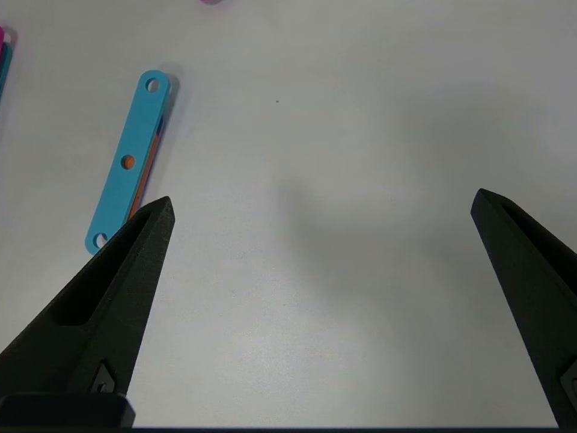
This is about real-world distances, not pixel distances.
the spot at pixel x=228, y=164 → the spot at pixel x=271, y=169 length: 27 mm
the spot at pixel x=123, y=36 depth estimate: 262 mm
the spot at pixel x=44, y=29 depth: 272 mm
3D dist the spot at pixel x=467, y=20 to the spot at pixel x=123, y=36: 219 mm
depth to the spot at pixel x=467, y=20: 230 mm
